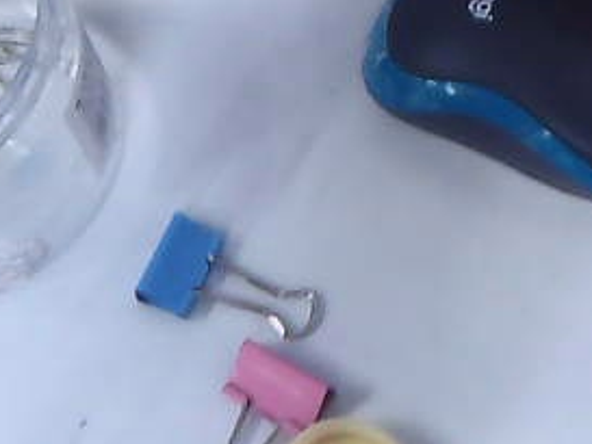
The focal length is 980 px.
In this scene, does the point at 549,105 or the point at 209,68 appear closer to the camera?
the point at 549,105

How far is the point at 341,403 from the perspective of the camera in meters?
0.258

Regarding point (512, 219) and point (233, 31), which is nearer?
point (512, 219)

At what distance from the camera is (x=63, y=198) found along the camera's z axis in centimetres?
28.1

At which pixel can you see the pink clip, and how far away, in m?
(280,384), 0.253 m

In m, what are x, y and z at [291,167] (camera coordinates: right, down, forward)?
(-0.001, -0.016, 0.289)

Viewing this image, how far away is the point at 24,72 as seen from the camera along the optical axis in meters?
0.235

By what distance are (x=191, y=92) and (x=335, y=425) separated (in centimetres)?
11.4

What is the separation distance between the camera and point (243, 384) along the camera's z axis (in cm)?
25.7

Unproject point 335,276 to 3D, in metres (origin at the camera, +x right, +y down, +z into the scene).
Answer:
(0.011, 0.015, 0.273)

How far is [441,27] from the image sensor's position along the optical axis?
26.3cm

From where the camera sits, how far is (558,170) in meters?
0.260

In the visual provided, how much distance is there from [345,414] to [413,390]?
18 millimetres

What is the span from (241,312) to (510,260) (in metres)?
0.074

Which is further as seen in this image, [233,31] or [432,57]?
[233,31]

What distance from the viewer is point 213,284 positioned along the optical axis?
275 millimetres

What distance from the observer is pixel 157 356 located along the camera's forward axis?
26.9cm

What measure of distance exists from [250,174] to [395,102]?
48 mm
